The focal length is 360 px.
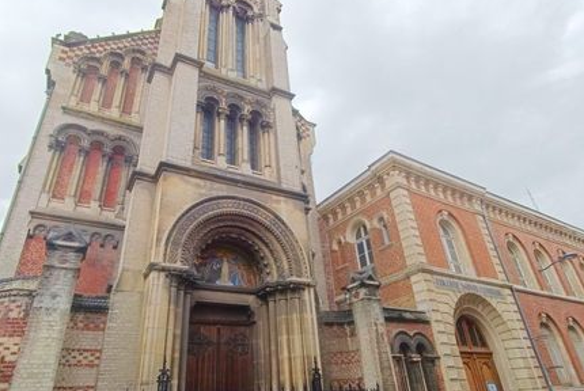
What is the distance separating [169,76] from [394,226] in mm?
10070

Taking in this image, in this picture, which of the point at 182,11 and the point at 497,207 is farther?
the point at 497,207

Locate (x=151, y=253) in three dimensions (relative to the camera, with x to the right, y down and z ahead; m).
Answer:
(-3.42, 1.39, 8.63)

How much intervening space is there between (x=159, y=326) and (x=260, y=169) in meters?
6.22

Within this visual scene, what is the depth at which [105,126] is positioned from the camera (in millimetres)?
14851

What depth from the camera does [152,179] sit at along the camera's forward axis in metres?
9.99

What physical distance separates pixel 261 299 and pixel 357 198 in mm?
8371

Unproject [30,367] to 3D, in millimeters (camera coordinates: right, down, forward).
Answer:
(-4365, 2854, 5883)

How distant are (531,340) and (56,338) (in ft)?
54.6

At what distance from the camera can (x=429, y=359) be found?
11.4m

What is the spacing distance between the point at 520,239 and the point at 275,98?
50.0ft

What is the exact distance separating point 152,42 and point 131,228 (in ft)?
42.3

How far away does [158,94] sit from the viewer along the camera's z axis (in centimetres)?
1164

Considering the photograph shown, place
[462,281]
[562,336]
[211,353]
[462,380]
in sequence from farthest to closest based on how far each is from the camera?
[562,336], [462,281], [462,380], [211,353]

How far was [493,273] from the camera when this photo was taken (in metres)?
15.9

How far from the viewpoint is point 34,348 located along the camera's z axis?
19.8 feet

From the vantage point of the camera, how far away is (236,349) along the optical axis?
944 centimetres

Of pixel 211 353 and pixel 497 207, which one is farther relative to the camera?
pixel 497 207

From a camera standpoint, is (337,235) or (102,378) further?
(337,235)

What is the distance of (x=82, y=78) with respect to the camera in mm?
15505

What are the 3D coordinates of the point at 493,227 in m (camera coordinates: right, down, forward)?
(9.92, 1.55, 18.30)

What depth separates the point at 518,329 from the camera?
14751mm

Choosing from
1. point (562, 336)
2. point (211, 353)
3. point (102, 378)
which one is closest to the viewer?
point (102, 378)
